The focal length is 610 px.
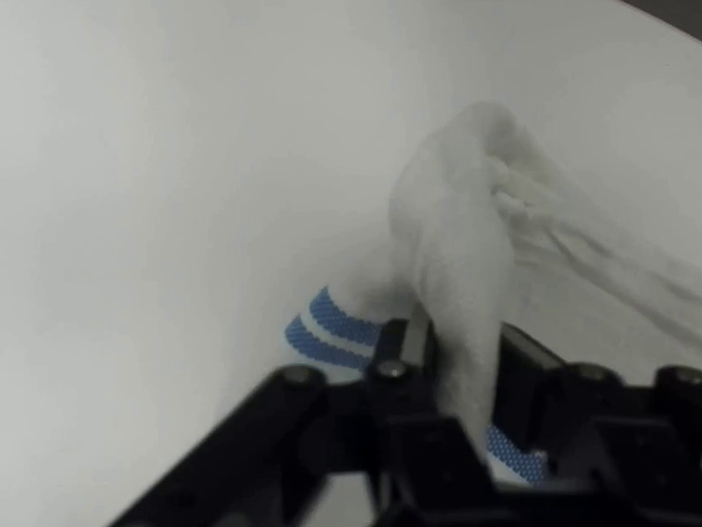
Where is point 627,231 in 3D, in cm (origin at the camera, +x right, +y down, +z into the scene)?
(10.8, -1.2, 24.3)

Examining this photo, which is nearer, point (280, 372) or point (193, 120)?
point (280, 372)

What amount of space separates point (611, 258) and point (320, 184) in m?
0.123

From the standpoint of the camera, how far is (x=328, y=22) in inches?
11.47

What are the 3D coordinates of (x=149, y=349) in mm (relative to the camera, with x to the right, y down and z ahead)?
(-88, 38, 266)

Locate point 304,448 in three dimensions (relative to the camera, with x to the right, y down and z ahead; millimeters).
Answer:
(-9, 34, 112)

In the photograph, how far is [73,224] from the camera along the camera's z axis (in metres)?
0.286

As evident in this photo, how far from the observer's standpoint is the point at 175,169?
0.936 feet

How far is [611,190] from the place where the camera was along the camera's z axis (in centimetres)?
25.4

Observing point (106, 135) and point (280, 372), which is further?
point (106, 135)

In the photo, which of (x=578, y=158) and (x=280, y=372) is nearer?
(x=280, y=372)

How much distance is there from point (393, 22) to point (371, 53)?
0.018m

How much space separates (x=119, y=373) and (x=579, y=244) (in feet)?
0.649

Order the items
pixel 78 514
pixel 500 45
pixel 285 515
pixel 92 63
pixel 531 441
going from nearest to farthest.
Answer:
pixel 285 515 → pixel 531 441 → pixel 78 514 → pixel 500 45 → pixel 92 63

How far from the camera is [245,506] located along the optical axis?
0.092m

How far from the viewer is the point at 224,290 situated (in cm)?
26.7

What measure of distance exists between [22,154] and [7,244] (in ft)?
0.151

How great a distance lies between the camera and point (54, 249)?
0.284m

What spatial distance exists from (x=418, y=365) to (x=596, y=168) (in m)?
0.164

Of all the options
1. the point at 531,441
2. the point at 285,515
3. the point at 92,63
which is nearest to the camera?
the point at 285,515

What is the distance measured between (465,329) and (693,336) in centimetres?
12.0

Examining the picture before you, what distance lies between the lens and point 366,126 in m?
0.276

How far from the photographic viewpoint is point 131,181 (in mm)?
287
